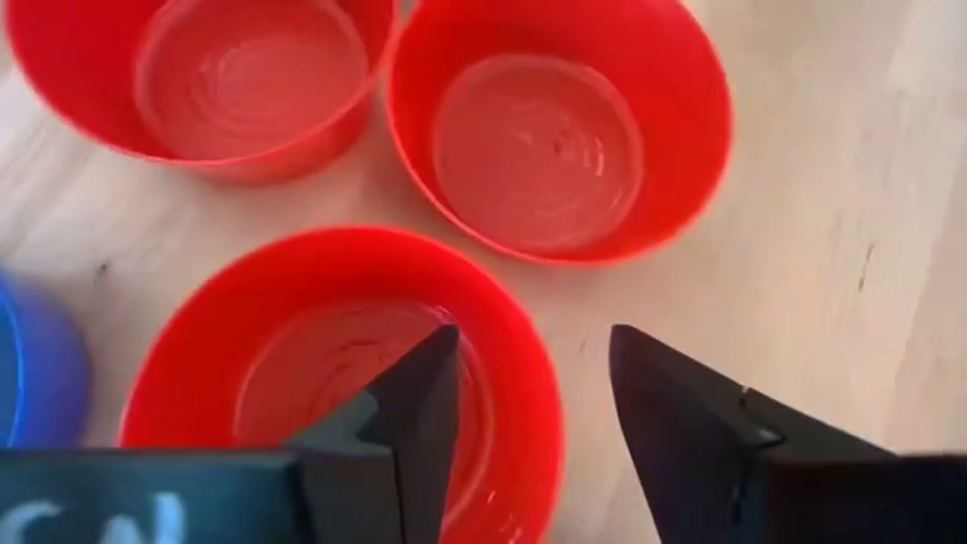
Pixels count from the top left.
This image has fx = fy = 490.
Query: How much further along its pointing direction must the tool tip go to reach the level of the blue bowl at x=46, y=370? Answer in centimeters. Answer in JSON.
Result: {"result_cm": 3.7}
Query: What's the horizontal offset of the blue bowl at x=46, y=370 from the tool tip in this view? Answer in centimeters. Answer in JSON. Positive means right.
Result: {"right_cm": -14.9}
